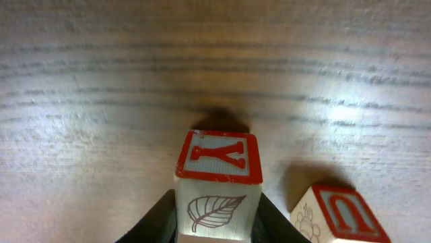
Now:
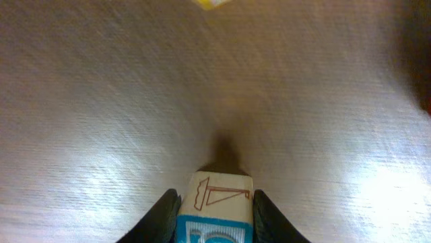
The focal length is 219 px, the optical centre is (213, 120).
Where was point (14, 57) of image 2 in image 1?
out of view
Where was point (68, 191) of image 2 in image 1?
out of view
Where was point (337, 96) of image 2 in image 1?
out of view
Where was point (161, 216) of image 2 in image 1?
on the gripper
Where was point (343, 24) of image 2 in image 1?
out of view
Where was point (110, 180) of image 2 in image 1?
out of view
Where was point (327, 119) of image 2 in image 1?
out of view
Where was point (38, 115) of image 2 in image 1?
out of view
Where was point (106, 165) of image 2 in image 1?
out of view
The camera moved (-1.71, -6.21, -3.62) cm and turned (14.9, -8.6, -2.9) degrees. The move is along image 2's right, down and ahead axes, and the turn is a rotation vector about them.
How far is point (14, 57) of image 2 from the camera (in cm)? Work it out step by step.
Same point in image 1: out of view, so can't triangulate
Estimated depth ≈ 10.9 cm
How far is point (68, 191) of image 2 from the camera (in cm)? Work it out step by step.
Same point in image 1: out of view, so can't triangulate
Estimated depth ≈ 13.2 cm
